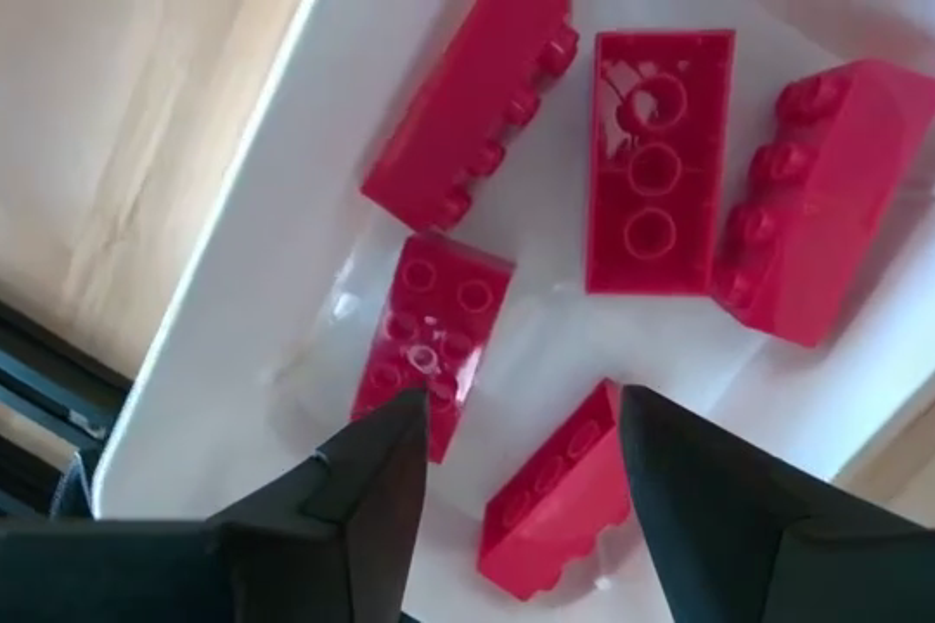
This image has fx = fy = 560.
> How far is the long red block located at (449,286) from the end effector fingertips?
2.3 inches.
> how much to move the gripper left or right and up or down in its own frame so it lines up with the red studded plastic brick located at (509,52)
Left 0.1 inches / up 2.7 inches.
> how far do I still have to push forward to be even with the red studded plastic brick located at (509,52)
1.9 inches.
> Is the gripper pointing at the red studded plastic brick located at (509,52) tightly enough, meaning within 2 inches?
No.
